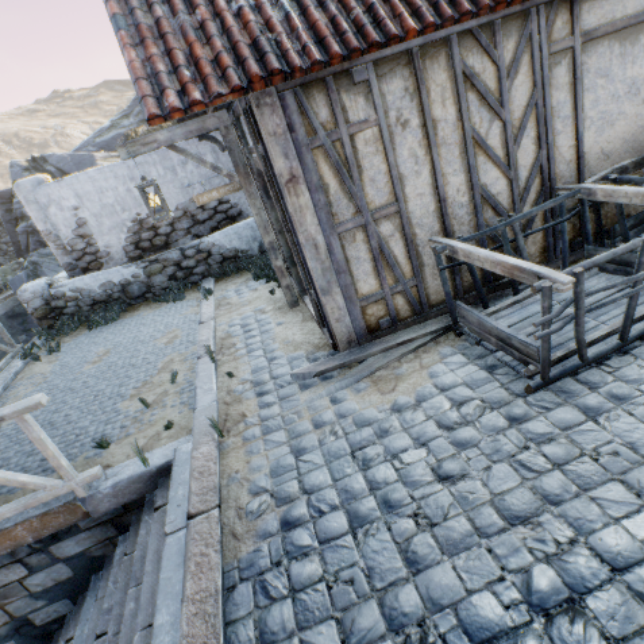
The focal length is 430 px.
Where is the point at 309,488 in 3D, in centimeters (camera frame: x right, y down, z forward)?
(-9, 138, 352)

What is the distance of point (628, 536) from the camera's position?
2.38 m

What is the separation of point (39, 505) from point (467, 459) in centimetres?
430

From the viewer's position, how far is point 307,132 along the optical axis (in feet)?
14.0

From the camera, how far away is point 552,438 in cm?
316

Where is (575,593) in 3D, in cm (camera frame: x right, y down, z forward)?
(137, 147, 222)

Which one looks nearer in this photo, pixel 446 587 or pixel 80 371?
pixel 446 587

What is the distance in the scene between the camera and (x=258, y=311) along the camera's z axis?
24.8 ft

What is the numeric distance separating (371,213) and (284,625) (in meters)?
3.73

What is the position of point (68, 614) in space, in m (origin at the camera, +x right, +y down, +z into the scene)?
(-2.92, 3.39, 4.99)

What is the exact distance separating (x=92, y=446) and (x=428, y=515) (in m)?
4.21

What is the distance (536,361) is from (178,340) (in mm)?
5776

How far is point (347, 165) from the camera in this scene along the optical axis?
445cm

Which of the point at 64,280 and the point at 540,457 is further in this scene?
the point at 64,280

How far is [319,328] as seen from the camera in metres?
6.15

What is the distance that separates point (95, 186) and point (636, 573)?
437 inches

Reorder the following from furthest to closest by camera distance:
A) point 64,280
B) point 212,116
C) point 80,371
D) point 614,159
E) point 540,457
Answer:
1. point 64,280
2. point 80,371
3. point 212,116
4. point 614,159
5. point 540,457

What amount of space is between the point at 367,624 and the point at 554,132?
5125mm

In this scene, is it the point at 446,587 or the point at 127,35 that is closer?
the point at 446,587

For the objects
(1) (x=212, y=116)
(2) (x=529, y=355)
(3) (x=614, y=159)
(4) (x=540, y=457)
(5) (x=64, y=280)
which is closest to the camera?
(4) (x=540, y=457)

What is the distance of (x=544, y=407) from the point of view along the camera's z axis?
346 cm

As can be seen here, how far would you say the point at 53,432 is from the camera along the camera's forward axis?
5.93m

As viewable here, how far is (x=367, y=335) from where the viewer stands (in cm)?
515
